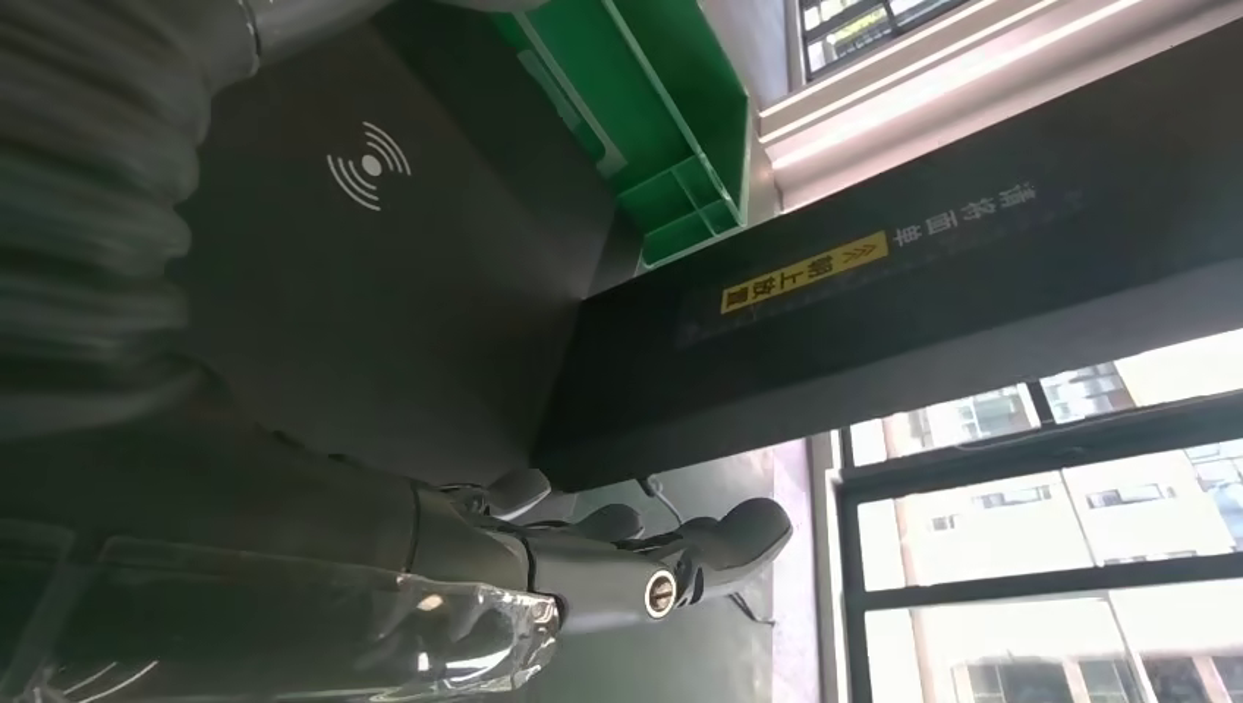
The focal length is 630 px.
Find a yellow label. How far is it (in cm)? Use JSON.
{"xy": [865, 249], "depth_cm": 30.3}
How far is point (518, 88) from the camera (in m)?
0.47
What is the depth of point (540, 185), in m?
0.45
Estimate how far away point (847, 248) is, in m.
0.31
